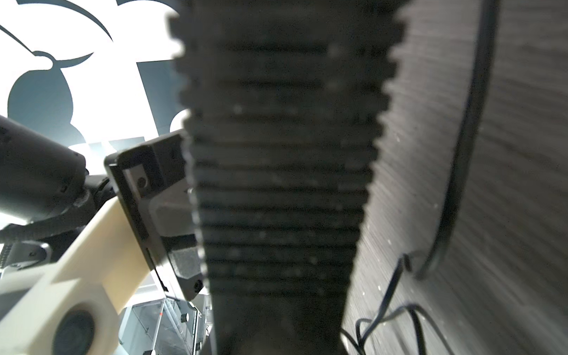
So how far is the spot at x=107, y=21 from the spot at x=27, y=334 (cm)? 59.6cm.
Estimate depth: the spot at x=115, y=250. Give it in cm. 12.6cm.
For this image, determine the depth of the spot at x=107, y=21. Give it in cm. 46.6cm.
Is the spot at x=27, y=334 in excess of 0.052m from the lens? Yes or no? Yes.
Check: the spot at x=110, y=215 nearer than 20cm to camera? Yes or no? Yes.
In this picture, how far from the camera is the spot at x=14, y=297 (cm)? 8.5cm.
